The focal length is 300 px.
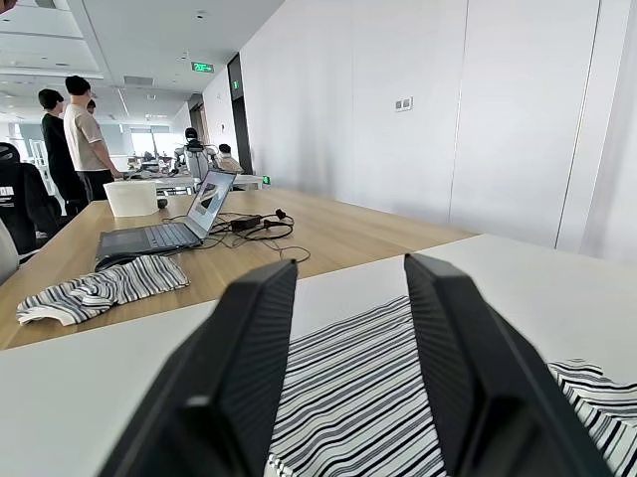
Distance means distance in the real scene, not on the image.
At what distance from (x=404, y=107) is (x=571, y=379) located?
5.554ft

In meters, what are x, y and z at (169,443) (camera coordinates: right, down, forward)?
(-0.026, 0.031, 0.050)

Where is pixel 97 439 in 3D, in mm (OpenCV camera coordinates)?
(-221, 175, 284)

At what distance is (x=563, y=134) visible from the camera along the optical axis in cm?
108.4

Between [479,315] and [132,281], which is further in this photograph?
[132,281]

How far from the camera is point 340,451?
0.917ft

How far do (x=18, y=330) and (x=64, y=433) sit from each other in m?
0.25

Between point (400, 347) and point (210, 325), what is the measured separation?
35.4cm

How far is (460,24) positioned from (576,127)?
2.351 feet

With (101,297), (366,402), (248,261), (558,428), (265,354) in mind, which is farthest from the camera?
(248,261)

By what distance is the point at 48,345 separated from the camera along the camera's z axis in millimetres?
403

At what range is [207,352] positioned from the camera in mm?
61

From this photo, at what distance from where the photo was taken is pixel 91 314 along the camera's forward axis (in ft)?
1.53

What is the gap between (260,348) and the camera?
69 millimetres

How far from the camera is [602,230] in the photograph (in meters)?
1.06

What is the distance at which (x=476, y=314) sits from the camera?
66 millimetres

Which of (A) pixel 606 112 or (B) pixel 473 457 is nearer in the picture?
(B) pixel 473 457

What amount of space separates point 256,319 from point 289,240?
859mm

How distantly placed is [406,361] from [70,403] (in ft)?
1.23

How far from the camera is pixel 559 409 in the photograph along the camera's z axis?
0.05m

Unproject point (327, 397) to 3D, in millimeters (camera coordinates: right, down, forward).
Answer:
(-2, 154, 325)

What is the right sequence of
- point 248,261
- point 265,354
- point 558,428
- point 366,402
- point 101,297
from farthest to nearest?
point 248,261
point 101,297
point 366,402
point 265,354
point 558,428

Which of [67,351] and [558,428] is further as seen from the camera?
[67,351]
